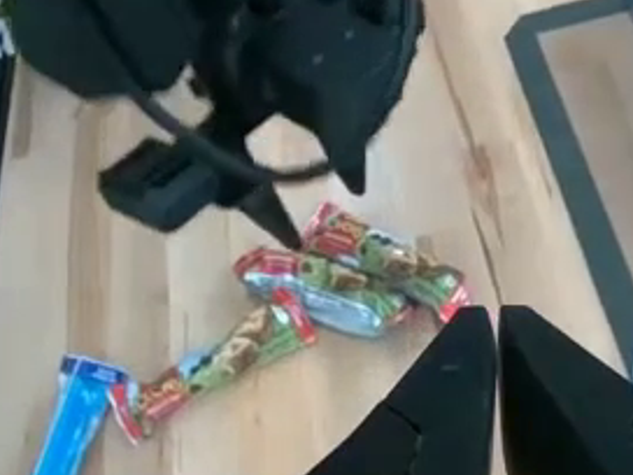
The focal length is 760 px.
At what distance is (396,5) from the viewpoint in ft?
1.20

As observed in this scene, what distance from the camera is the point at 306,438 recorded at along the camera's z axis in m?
0.47

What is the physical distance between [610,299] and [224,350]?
0.805 ft

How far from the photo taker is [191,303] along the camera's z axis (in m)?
0.55

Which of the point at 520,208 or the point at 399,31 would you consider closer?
the point at 399,31

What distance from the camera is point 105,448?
509mm

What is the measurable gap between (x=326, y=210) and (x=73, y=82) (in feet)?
0.94

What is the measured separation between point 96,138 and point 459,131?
0.985 ft

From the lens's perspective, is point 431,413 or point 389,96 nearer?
point 431,413

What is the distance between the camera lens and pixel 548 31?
1.920 ft

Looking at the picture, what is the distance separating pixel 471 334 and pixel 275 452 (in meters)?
0.40

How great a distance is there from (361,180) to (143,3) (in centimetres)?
19.9

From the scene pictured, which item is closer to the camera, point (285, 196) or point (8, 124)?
point (285, 196)

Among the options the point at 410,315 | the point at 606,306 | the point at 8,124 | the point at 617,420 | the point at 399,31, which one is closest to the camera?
the point at 617,420

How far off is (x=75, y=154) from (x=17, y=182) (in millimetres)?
50

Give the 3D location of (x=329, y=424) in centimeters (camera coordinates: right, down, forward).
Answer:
(1.0, 11.5, 47.4)

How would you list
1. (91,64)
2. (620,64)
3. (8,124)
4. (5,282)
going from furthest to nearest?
(8,124) → (5,282) → (620,64) → (91,64)

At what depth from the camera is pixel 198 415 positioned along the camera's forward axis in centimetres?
50.1

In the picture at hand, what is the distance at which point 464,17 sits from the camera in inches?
24.28

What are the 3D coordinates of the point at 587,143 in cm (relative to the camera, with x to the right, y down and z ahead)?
(19.5, -6.8, 52.2)

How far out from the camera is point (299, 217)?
560 mm

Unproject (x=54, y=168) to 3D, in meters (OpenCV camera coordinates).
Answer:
(-0.207, -0.056, 0.649)

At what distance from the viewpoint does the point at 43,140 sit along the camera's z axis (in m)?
0.67
